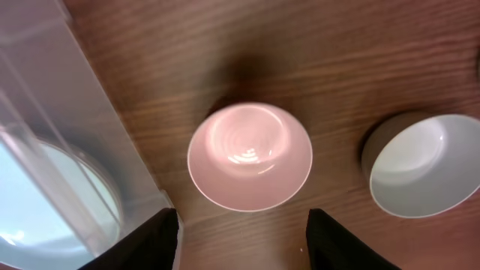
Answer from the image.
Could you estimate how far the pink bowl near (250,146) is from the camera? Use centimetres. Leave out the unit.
27.7
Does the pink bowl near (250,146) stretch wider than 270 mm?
no
